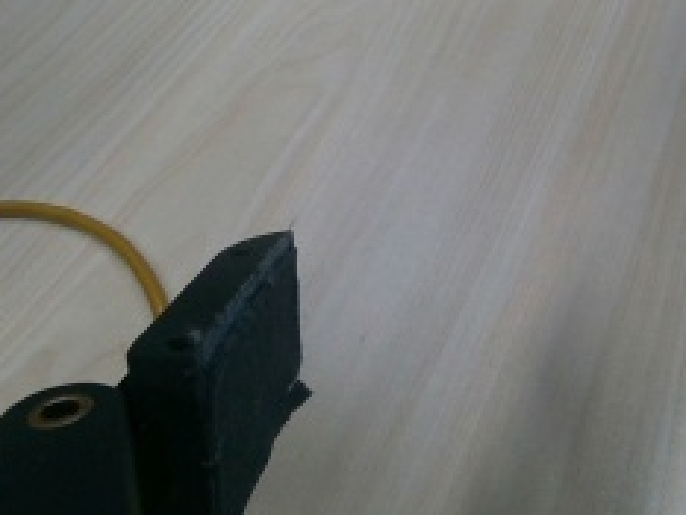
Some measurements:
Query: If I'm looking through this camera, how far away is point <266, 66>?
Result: 0.255 metres
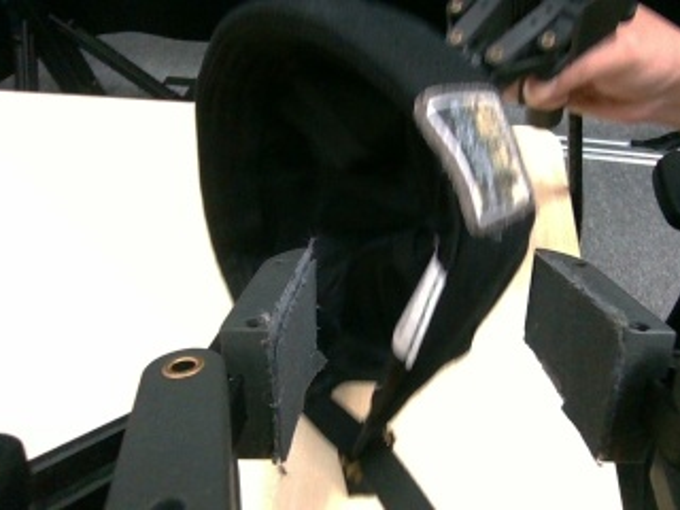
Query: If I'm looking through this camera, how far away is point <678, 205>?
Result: 0.349 metres
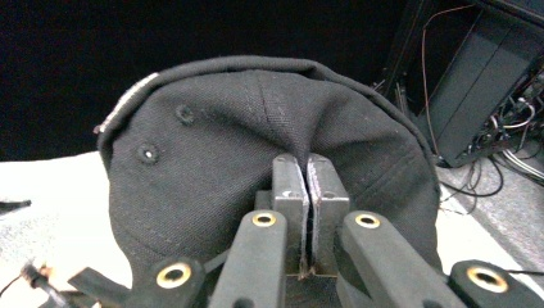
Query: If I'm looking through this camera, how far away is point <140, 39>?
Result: 0.896 metres
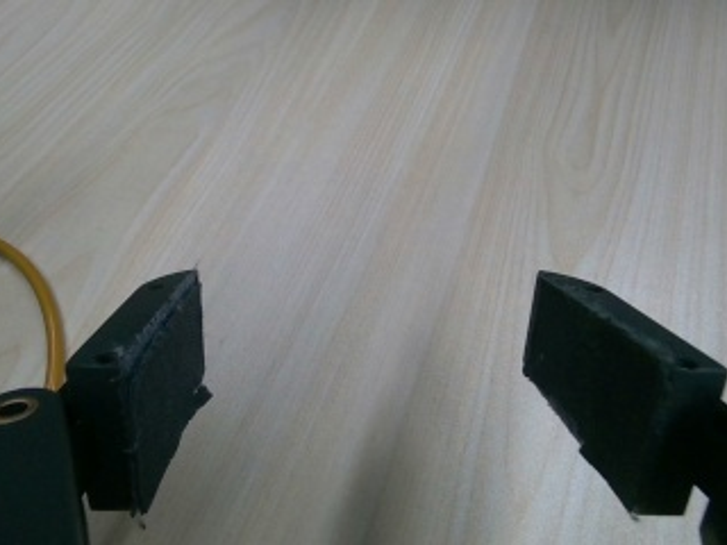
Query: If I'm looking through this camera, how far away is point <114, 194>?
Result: 0.195 metres
